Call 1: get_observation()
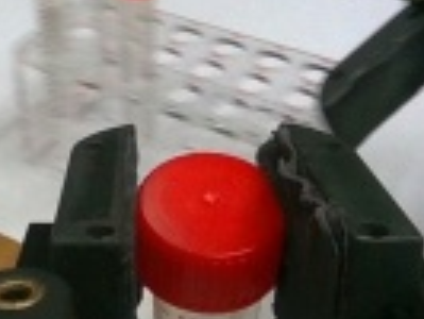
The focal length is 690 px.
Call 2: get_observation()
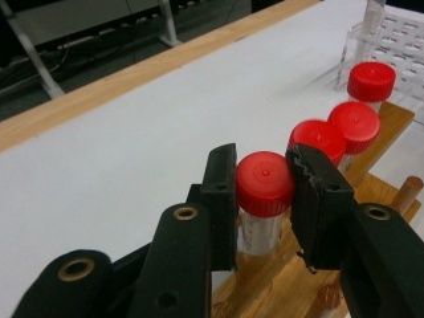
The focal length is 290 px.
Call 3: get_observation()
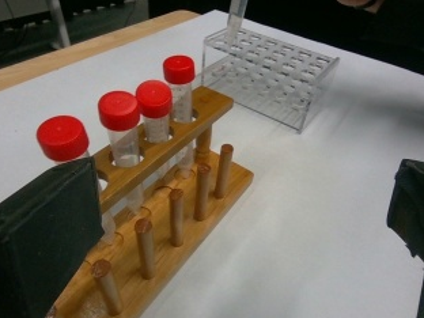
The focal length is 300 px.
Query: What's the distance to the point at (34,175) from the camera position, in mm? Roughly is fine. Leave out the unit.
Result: 285
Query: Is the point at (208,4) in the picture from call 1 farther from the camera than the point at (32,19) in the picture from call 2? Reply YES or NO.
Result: NO
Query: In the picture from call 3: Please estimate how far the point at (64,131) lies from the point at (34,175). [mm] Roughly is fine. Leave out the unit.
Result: 185
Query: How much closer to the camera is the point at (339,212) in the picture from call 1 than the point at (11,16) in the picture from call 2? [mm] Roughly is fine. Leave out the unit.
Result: 1210
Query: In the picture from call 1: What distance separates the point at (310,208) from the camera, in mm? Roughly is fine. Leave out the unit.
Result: 84
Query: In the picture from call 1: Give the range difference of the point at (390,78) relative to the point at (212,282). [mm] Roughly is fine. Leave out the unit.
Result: 116
